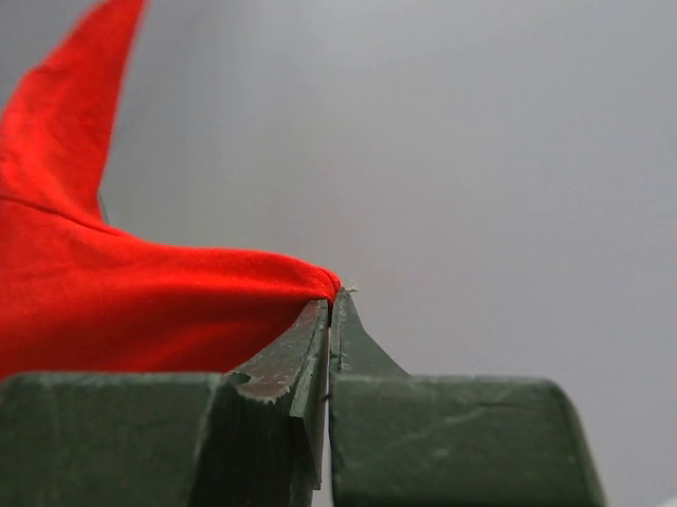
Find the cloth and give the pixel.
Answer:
(127,296)

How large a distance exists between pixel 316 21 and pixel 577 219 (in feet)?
1.817

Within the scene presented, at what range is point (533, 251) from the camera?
0.620 metres

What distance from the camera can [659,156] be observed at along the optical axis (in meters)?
0.556

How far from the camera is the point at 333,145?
0.748 meters

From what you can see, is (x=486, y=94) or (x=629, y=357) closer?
(x=629, y=357)

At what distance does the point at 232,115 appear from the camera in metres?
0.842

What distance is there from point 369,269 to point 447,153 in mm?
233

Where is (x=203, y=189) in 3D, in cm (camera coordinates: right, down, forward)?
(-30.3, -13.1, 87.8)

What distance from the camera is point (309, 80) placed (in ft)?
2.490

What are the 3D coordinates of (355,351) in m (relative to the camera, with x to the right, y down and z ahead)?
(0.002, 0.022, 0.092)

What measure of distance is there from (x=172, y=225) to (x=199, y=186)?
0.112 meters

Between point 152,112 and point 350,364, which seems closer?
point 350,364

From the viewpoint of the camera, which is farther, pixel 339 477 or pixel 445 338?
pixel 445 338

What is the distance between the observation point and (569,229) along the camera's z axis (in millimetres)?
599

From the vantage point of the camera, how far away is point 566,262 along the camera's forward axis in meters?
0.601

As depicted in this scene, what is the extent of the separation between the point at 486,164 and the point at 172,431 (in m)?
0.670

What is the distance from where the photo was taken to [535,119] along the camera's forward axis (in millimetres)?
616
